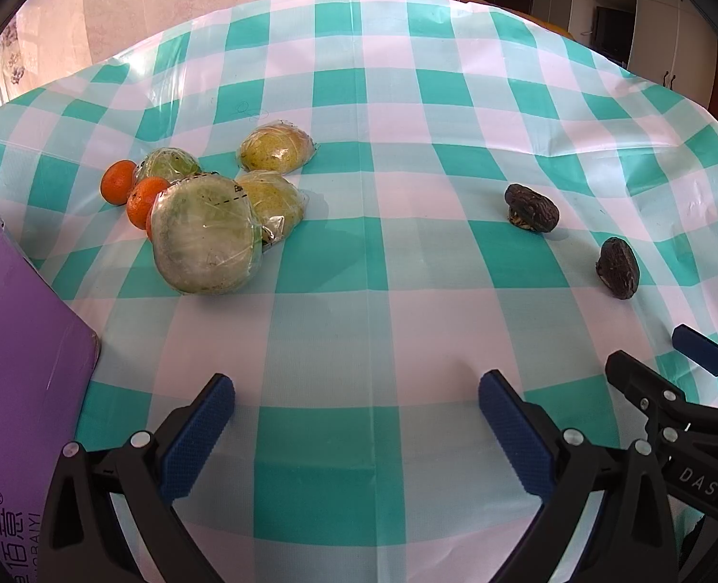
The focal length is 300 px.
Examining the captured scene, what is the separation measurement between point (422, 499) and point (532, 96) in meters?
0.395

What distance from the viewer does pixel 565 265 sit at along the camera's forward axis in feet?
0.520

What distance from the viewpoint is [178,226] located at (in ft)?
0.391

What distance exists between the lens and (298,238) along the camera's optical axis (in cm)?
17.0

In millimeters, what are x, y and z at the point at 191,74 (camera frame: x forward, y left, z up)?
(252, 212, 276)

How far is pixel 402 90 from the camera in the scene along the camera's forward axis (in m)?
0.260

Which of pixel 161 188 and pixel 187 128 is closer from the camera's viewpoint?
pixel 161 188

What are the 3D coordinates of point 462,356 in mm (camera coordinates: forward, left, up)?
(124, -46, -29)

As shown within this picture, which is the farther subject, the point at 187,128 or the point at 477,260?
the point at 187,128

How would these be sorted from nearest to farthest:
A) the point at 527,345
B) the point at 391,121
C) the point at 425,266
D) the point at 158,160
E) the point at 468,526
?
1. the point at 468,526
2. the point at 527,345
3. the point at 425,266
4. the point at 158,160
5. the point at 391,121

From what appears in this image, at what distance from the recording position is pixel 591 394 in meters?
0.107

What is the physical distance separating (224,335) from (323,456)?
74 millimetres

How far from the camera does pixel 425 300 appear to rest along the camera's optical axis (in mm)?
142

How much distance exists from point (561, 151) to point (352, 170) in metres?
0.234

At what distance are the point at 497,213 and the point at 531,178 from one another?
8.6cm

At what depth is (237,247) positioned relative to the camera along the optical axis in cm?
12.4

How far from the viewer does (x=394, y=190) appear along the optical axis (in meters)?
0.200

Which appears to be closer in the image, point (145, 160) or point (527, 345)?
point (527, 345)

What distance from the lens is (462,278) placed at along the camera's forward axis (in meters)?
0.151

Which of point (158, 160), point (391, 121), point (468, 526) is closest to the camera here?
point (468, 526)

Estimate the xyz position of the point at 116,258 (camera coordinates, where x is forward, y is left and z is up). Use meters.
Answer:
(0.168, 0.185, 0.026)

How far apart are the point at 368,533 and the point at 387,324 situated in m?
0.091

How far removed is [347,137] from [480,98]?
0.528ft
